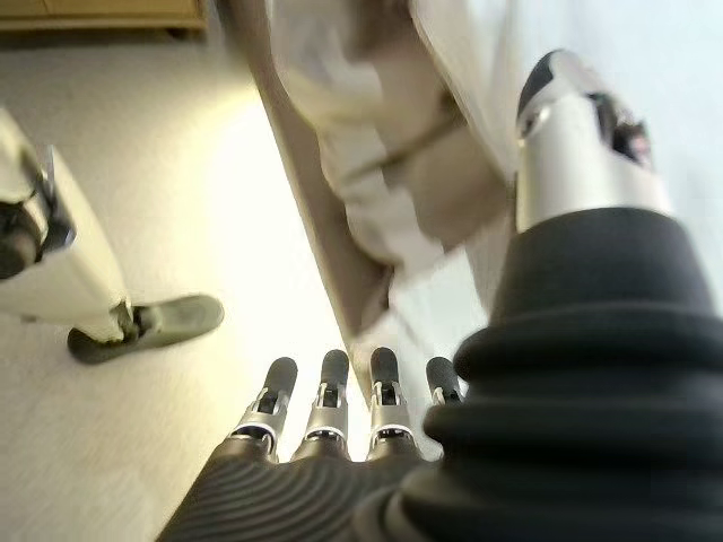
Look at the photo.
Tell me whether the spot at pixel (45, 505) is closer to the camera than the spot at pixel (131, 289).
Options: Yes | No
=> Yes
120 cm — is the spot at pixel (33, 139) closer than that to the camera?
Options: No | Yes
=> Yes
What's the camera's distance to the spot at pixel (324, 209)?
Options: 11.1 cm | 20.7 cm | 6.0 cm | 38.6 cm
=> 38.6 cm
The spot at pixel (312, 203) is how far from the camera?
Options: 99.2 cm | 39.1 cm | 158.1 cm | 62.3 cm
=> 39.1 cm
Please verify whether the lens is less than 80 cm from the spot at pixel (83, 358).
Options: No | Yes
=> Yes
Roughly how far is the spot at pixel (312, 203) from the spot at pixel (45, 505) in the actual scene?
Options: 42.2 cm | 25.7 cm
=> 42.2 cm
